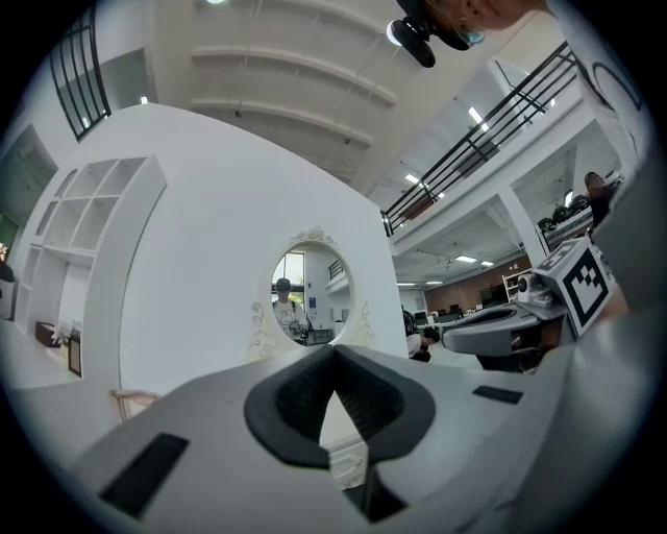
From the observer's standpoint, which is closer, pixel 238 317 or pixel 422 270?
pixel 238 317

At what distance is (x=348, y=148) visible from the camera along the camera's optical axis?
14.633 feet

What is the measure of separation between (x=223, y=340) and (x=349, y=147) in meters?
5.76

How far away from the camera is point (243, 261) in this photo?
732mm

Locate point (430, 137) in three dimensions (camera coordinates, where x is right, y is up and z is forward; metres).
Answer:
(2.978, 3.875, 3.517)

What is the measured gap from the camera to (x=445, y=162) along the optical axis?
2749mm

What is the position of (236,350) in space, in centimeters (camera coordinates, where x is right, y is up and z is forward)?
(-42.6, -38.1, 57.9)

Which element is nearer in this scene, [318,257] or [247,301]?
[247,301]

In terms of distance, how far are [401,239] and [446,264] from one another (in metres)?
2.63

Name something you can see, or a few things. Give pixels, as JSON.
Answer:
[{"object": "mirror", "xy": [310, 295]}]

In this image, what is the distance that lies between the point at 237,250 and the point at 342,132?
16.422ft

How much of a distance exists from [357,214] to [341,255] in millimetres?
463

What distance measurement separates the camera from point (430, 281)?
6.02m

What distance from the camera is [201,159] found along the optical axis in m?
0.83

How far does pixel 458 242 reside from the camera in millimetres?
3454

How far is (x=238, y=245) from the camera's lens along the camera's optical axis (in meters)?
0.75

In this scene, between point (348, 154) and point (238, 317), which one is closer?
point (238, 317)

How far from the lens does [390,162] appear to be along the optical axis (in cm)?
439.0
